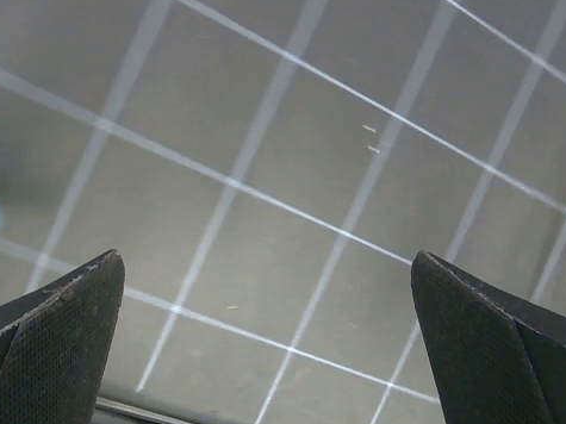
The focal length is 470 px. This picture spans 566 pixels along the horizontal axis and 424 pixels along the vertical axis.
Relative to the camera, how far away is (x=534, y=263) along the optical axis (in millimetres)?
451

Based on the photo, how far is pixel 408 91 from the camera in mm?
394

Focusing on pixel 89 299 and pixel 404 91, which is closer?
pixel 89 299

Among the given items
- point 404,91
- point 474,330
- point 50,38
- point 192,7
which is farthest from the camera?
point 404,91

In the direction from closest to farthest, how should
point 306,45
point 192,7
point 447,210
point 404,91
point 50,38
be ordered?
point 50,38
point 192,7
point 306,45
point 404,91
point 447,210

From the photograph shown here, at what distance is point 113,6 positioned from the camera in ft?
1.072

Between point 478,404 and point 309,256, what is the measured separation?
286 mm

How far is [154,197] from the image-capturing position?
351mm

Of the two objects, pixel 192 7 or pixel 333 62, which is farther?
pixel 333 62

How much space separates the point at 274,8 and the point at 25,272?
269 mm

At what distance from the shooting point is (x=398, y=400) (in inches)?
16.97

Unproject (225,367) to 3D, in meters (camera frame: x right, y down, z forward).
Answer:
(-0.047, 0.127, 0.383)

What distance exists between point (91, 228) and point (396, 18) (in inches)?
11.55

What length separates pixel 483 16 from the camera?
404 millimetres

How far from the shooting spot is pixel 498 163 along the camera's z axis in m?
0.427

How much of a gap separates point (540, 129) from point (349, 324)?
0.253 m

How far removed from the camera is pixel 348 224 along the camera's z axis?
0.395 metres

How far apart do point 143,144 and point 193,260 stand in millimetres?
96

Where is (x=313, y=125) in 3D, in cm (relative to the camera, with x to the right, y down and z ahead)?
(2.5, -6.9, 37.6)

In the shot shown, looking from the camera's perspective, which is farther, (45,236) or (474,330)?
(45,236)

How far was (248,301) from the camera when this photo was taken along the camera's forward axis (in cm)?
38.1

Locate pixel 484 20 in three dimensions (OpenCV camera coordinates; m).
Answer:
(0.175, -0.167, 0.405)

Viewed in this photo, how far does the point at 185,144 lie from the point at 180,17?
9.3cm
